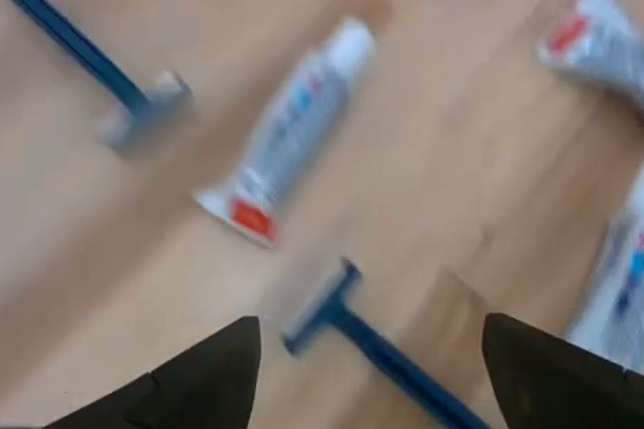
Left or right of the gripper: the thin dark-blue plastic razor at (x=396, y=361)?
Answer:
It's right for the thin dark-blue plastic razor at (x=396, y=361).
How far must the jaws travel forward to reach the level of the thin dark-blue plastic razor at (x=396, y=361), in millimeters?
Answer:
Around 53 mm to go.
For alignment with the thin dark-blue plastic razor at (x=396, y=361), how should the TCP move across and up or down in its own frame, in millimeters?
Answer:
The in-plane displacement from the gripper axis to the thin dark-blue plastic razor at (x=396, y=361) amounts to 13 mm right and 46 mm down.
